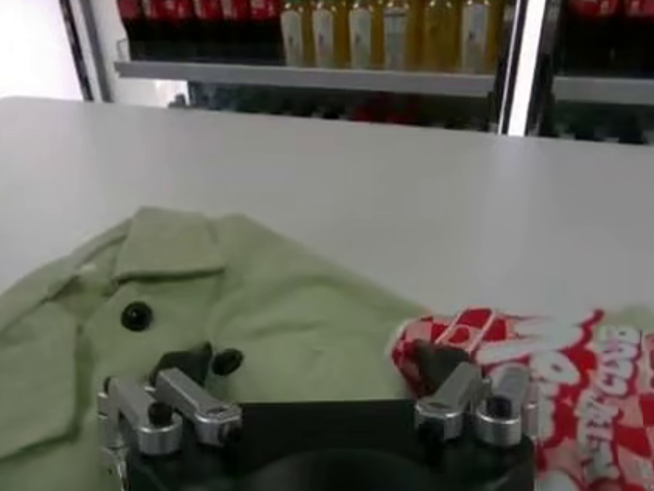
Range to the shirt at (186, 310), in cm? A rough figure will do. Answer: ~27 centimeters
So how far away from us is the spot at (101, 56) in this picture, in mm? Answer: ~1981 millimeters
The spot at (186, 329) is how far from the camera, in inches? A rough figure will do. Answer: ~10 inches
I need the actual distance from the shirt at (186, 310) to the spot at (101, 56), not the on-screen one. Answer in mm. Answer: ~2056 millimeters
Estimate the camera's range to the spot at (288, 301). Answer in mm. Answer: ~277 millimeters
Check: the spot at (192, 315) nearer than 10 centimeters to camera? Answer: nope
